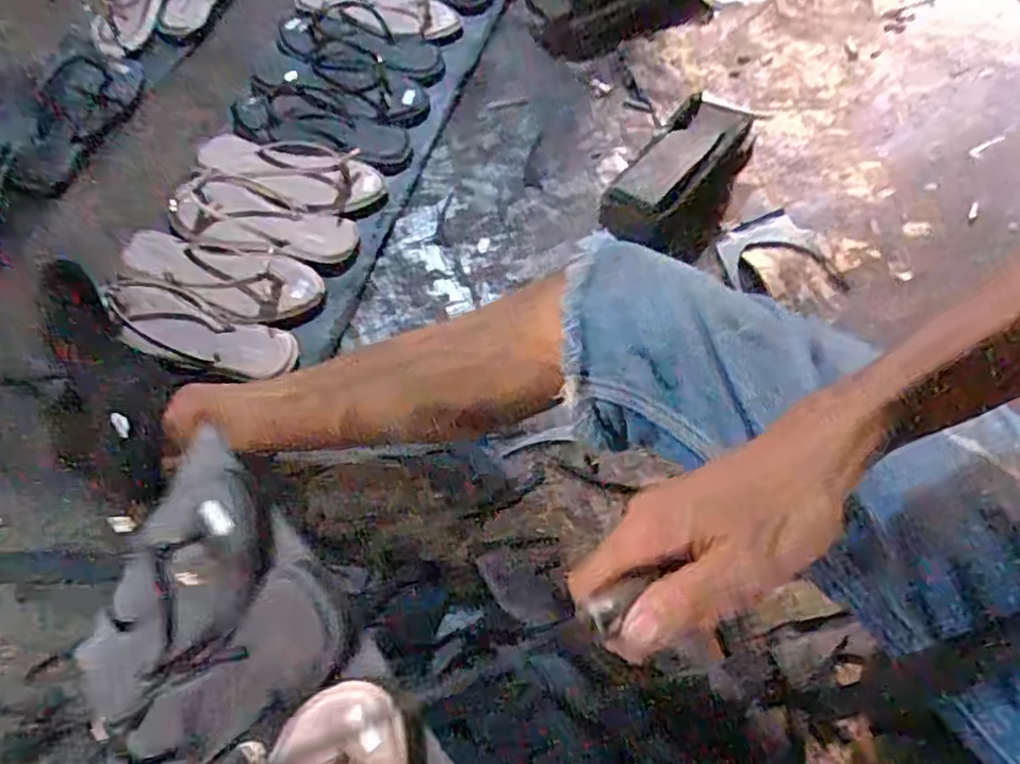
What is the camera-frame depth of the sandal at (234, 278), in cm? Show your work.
Edge pixels: (120, 260), (323, 300)
True size parallel to the image plane ≈ 22.3 cm
Size in pixels = √((323 - 120)² + (300 - 260)²) = 207 px
Focal length ≈ 680 px
Distance = focal length · true size / size in pixels = 680 · 22.3 / 207 = 73.3 cm
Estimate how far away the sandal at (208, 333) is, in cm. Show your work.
Edge pixels: (101, 294), (298, 360)
True size parallel to the image plane ≈ 21.4 cm
Size in pixels = √((298 - 101)² + (360 - 294)²) = 208 px
Distance = focal length · true size / size in pixels = 680 · 21.4 / 208 = 70.0 cm
